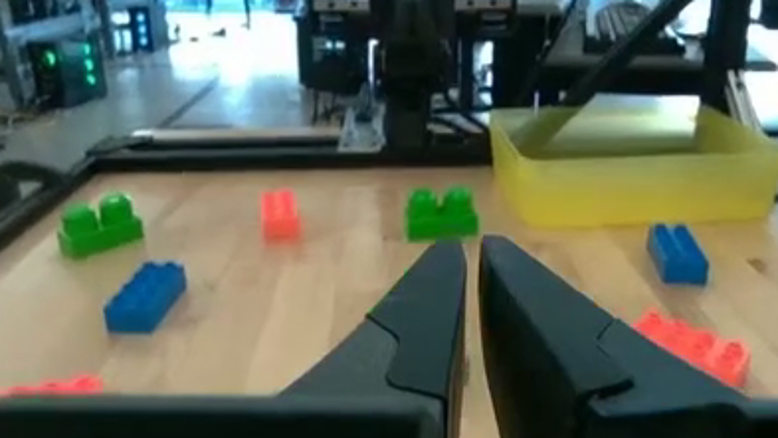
### Taking leftward in the camera view as positive, is the sideways position of the orange block at (713, 353) minus that of the gripper negative or positive?
negative

### If the blue block at (137, 308) were mistakenly moved to exactly where the orange block at (713, 353) is, would it shift to the left or right?
right

### Which side of the frame, left or right, holds the blue block at (137, 308)?
left

